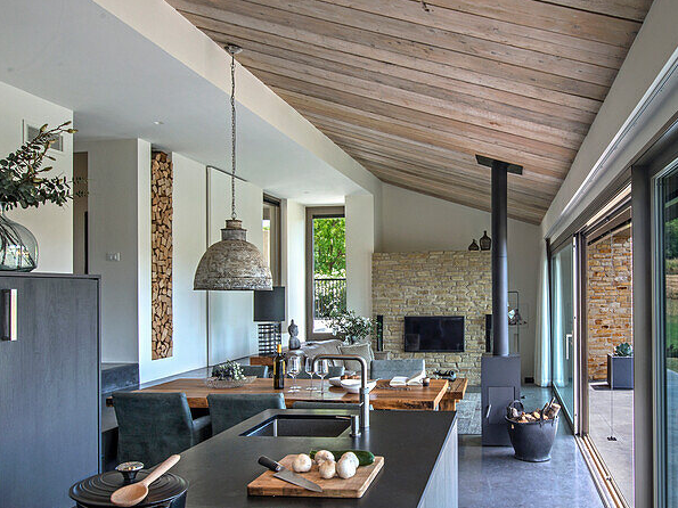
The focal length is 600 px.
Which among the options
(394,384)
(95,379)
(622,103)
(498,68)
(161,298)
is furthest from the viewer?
(161,298)

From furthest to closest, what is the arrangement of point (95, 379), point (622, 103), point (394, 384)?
point (394, 384), point (95, 379), point (622, 103)

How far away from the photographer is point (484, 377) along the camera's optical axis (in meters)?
5.16

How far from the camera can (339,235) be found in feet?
33.9

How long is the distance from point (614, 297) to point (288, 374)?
270cm

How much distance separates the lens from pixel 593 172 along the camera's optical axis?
3.13 metres

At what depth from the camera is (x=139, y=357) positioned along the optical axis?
5.69 meters

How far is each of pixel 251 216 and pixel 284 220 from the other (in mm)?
1478

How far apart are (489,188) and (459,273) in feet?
6.08

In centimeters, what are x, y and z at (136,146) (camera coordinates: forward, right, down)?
(581, -171, -92)

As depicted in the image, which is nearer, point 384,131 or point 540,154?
point 540,154

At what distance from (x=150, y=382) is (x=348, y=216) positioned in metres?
4.15

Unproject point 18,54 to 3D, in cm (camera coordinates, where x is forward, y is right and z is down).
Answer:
(377, -169, -107)

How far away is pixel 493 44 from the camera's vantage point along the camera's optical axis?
8.34 feet

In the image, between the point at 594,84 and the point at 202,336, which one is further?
the point at 202,336

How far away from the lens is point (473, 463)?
15.4ft

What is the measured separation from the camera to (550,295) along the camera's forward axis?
302 inches

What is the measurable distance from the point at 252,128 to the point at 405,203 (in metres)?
4.63

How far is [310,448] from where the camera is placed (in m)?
1.97

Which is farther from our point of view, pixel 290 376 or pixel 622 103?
pixel 290 376

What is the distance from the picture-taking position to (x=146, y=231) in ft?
19.4

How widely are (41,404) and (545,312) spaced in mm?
6418

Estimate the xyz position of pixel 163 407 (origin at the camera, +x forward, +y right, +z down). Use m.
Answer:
(3.63, -0.97, 0.89)
